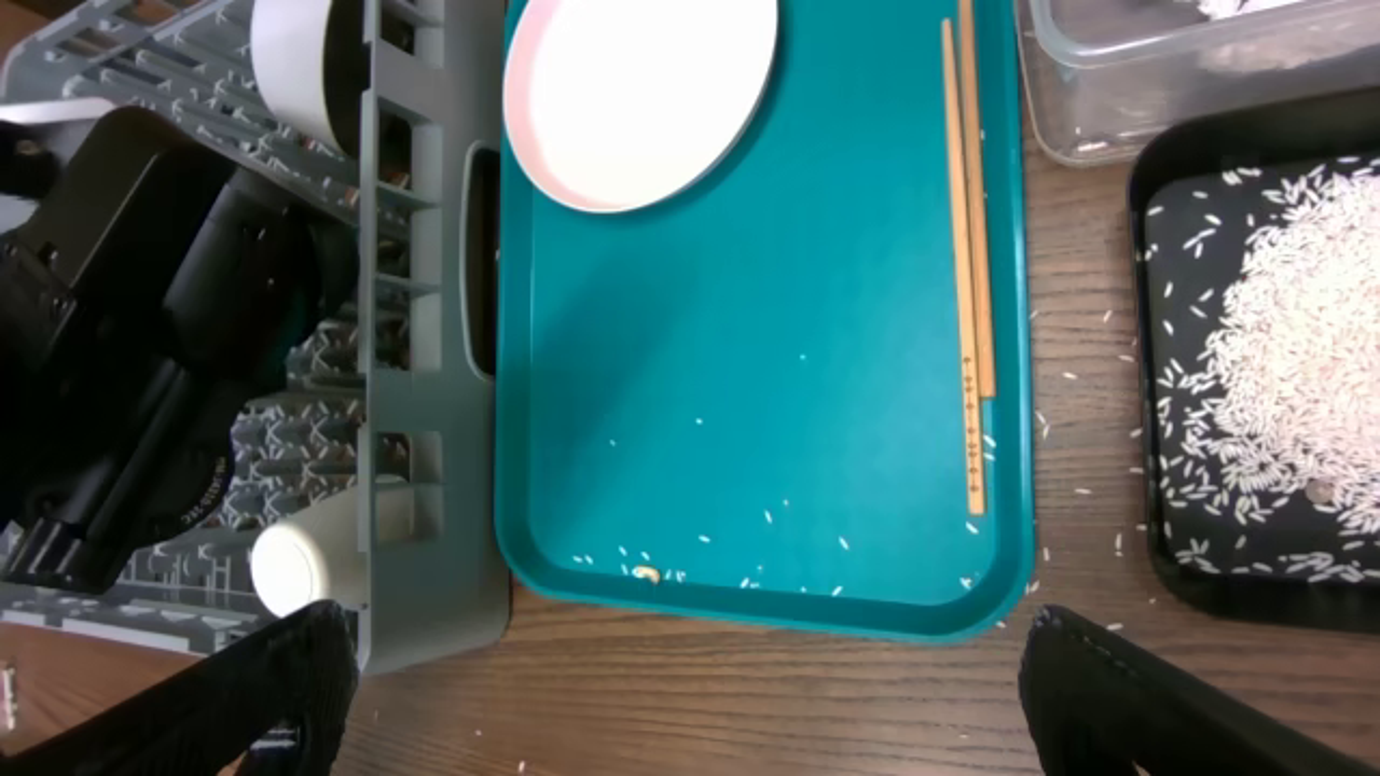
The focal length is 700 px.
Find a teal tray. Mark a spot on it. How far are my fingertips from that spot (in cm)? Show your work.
Where the fingertips would meet: at (682, 641), depth ~ 9.5 cm
Teal tray: at (729, 320), depth ~ 38.7 cm
Forward = object depth - fingertip depth = 38.7 - 9.5 = 29.2 cm
Right of the fingertips ~ 2.6 cm
Down from the fingertips ~ -7.1 cm
Straight-line distance = sqrt(forward**2 + right**2 + down**2) = sqrt(29.2**2 + 2.6**2 + (-7.1)**2) = 30.2 cm
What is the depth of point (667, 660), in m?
0.396
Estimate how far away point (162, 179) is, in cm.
19.1
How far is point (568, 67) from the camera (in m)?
0.444
